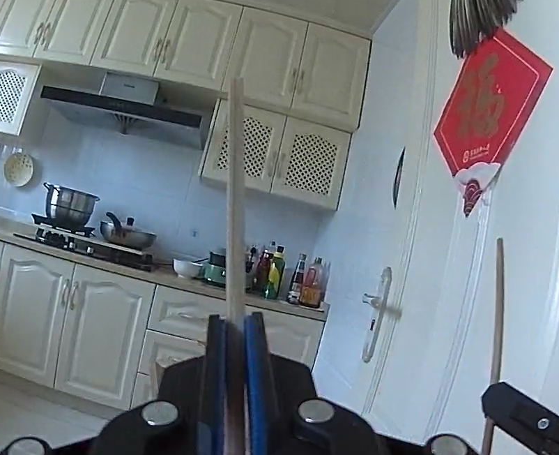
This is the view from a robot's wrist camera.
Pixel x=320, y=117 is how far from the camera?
around 7.3 ft
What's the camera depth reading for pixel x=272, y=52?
around 7.2 ft
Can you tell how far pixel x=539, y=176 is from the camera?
around 1.9 ft
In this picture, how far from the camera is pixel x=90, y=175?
around 7.7 ft
